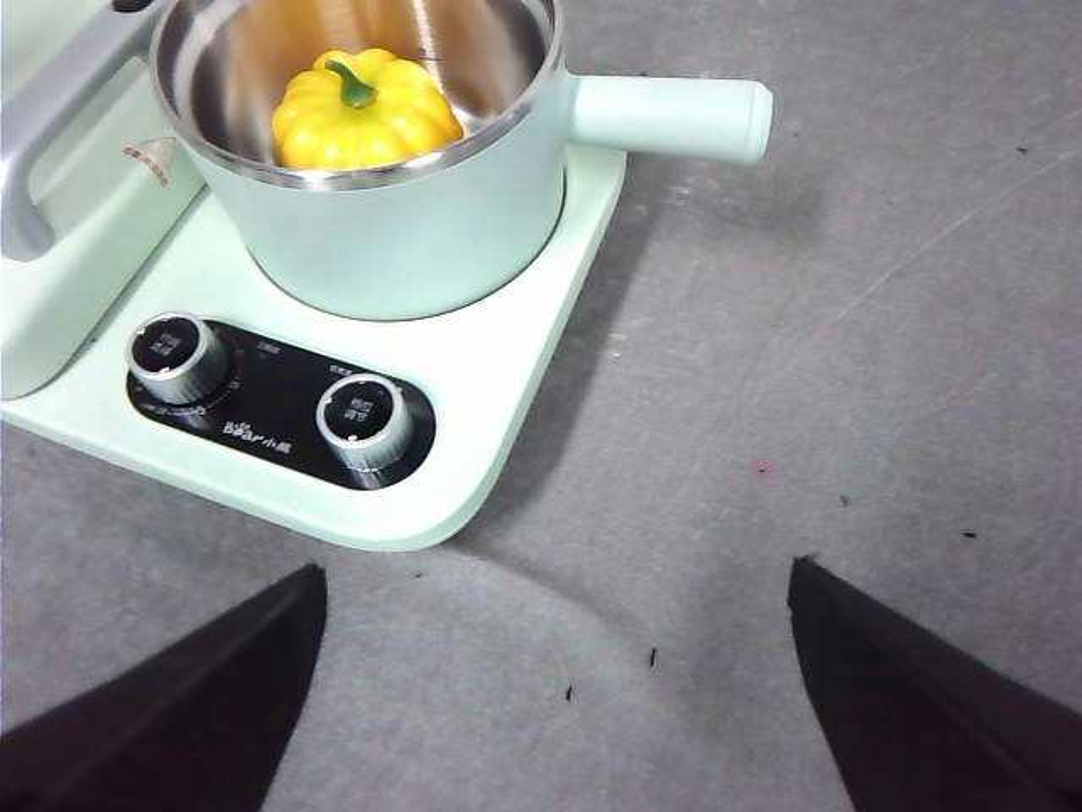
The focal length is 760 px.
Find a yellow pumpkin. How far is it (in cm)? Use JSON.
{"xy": [367, 110], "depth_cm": 32.1}
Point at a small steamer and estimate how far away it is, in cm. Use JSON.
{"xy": [408, 202], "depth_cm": 27.1}
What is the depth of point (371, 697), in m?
0.31
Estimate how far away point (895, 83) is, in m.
0.47
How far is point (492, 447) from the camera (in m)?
0.30
